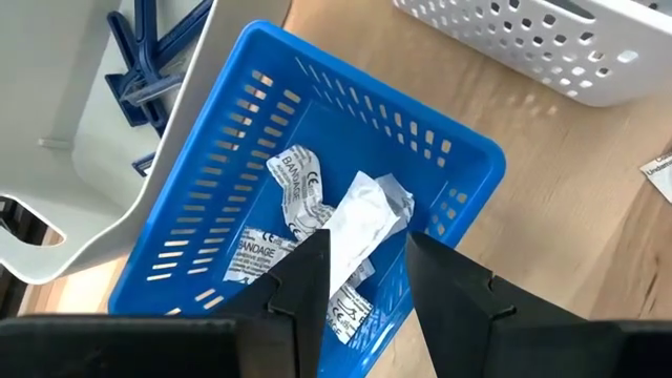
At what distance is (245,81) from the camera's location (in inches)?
5.79

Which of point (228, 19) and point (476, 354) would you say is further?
point (228, 19)

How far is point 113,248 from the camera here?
153 mm

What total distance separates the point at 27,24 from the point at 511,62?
26.6cm

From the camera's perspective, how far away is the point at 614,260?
14.4cm

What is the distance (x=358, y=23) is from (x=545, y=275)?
15.5 cm

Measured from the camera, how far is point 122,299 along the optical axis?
0.523 feet

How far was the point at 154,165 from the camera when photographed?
5.92 inches

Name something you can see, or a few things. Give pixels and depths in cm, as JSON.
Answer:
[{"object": "blue basket", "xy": [210, 180], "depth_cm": 16.4}]

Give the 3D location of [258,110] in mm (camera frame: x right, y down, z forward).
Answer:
(-38, -39, 163)

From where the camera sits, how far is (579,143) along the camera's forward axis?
14.9cm

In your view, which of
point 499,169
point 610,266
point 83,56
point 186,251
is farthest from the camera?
point 83,56

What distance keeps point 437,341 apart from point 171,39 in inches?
8.26

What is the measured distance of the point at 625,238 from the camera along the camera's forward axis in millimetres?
143

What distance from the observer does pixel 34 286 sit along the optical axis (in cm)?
26.3

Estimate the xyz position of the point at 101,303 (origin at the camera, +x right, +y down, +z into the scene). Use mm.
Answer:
(-170, 80, 241)

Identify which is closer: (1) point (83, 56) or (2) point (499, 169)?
(2) point (499, 169)

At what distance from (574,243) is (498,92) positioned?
0.249 ft
